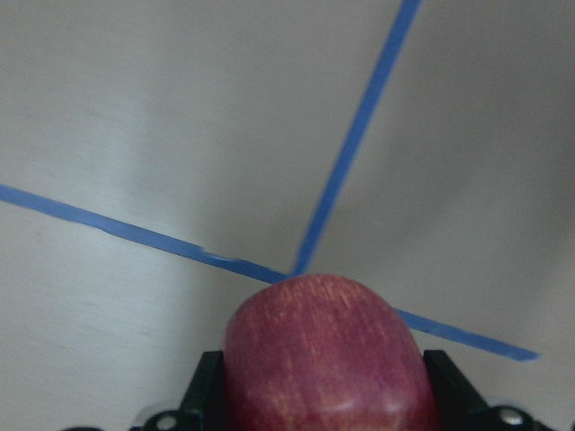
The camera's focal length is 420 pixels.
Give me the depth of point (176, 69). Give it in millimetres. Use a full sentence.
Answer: The z-distance from the camera to point (176, 69) is 238mm.
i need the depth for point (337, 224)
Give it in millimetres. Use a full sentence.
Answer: Point (337, 224) has a depth from the camera of 265mm.
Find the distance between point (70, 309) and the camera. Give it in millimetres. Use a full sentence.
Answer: The z-distance from the camera to point (70, 309) is 270mm.
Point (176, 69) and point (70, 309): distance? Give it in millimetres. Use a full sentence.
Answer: In the real scene, point (176, 69) and point (70, 309) are separated by 167mm, point to point.
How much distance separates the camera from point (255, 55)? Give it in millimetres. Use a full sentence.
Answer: From the viewpoint of this photo, point (255, 55) is 238mm away.
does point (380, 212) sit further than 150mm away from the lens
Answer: yes
